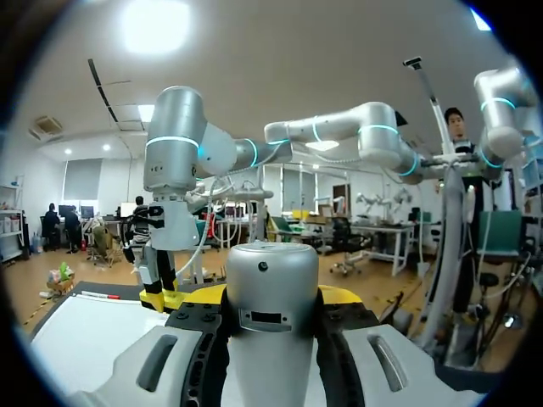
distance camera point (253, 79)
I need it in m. 1.836 m.
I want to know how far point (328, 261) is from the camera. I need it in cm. 342.4 cm.
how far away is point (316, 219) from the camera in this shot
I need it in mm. 4234 mm.
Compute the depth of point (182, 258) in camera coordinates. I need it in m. 3.084 m.
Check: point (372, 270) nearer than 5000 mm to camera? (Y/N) Y.
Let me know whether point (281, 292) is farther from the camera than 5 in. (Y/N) N.
